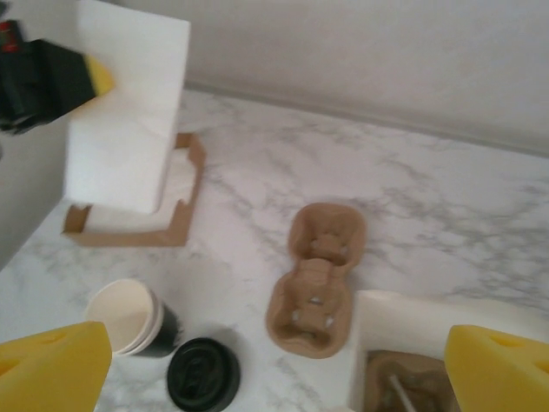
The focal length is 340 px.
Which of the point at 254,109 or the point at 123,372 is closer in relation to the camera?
the point at 123,372

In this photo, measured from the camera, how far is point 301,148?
640mm

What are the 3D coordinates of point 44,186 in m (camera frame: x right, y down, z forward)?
(-0.478, -0.041, 0.707)

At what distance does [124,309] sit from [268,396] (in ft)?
0.70

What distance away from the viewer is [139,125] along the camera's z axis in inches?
13.04

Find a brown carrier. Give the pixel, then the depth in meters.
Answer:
(380, 385), 0.385 meters

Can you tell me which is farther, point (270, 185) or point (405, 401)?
point (270, 185)

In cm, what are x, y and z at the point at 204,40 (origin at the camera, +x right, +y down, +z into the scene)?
(-14.2, -33.6, 69.3)

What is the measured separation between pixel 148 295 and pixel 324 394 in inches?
9.75

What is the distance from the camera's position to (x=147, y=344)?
0.40 meters

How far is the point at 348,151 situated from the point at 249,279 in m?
0.29

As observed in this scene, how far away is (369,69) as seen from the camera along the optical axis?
57.3cm

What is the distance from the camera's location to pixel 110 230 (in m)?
0.61

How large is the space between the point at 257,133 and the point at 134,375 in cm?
46.6

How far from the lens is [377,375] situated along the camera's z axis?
38.1 centimetres

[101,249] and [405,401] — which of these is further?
[101,249]

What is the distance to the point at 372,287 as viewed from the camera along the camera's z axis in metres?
0.48

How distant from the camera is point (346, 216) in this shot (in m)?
0.50
